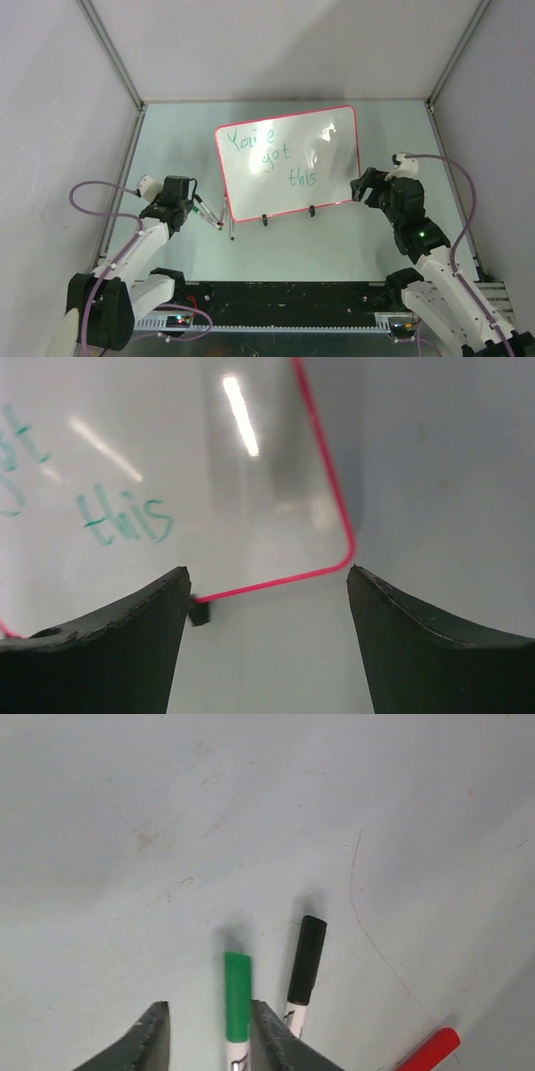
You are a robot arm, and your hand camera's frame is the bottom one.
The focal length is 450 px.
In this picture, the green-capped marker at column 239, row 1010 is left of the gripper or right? Right
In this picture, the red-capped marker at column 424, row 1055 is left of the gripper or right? Right
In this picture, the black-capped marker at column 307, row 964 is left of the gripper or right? Right
